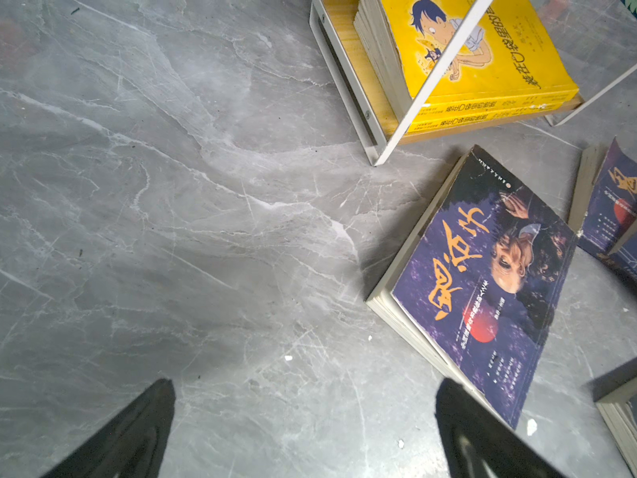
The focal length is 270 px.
**Suppose a toy car drives from the yellow book located at (506,72) straight to the photo's right side. Does it have to cross the middle of the photo? Return JSON.**
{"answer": "no"}

**Would panning the wrist camera slightly right bring the yellow book located at (506,72) nearer the image centre? Return JSON.**
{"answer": "yes"}

**Viewed upside down, would the dark purple book located at (477,289) look higher in the photo than the yellow book located at (506,72)? Return JSON.**
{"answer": "yes"}

